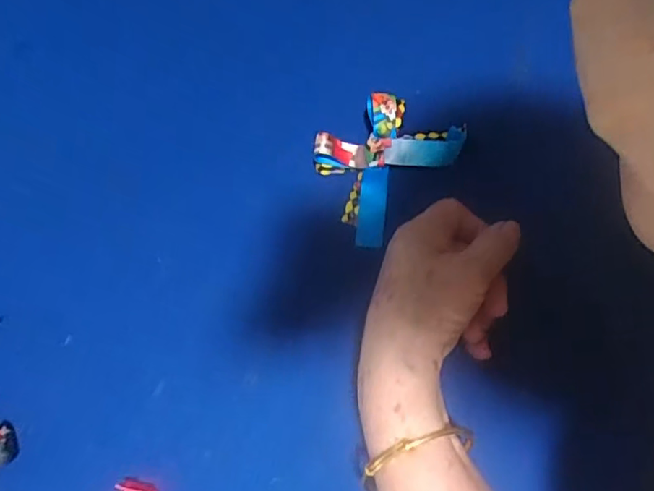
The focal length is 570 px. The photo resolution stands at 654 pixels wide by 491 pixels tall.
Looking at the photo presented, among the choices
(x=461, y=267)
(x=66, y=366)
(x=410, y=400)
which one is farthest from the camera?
(x=66, y=366)

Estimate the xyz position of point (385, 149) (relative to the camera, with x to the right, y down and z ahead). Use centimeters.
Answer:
(4.6, -7.4, 43.2)

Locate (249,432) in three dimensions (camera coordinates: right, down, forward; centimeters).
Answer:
(-4.7, 11.7, 36.7)

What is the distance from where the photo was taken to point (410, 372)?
29.7 cm

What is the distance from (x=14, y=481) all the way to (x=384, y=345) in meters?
0.244

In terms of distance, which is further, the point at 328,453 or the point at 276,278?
the point at 276,278

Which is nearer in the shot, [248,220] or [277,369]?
[277,369]

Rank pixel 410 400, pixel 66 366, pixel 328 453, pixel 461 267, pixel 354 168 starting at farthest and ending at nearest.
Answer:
1. pixel 354 168
2. pixel 66 366
3. pixel 328 453
4. pixel 461 267
5. pixel 410 400

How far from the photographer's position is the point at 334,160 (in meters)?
0.439

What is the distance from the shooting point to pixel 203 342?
397 millimetres

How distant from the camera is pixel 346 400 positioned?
1.207 feet

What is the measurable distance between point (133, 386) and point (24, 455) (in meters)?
0.071

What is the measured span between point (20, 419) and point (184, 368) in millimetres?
103

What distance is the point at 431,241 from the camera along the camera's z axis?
339 millimetres

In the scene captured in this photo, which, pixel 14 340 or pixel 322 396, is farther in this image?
pixel 14 340

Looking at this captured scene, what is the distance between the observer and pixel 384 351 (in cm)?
30.6

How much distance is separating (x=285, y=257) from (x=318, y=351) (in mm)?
81

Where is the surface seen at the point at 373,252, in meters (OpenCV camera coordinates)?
(0.035, 0.005, 0.411)

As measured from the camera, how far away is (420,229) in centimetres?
34.4

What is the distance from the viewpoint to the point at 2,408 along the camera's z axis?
391mm

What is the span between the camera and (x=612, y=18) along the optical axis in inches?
4.27

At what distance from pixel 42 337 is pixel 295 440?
0.188m

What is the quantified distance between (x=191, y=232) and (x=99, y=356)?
0.107 m
